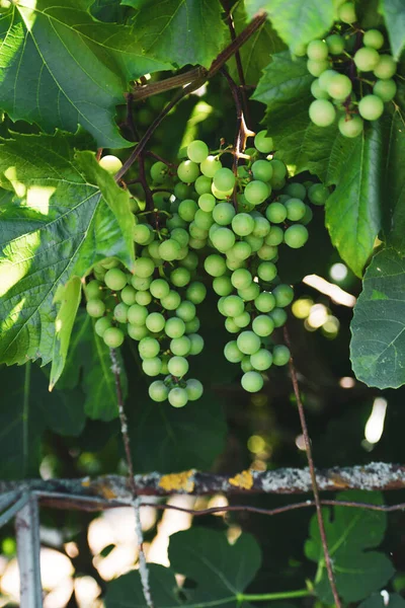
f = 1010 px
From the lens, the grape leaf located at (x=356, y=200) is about 24.0 inches away.
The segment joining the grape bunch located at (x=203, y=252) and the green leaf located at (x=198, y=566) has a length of 12.6 inches.
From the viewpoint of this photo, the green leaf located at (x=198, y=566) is 34.9 inches away.
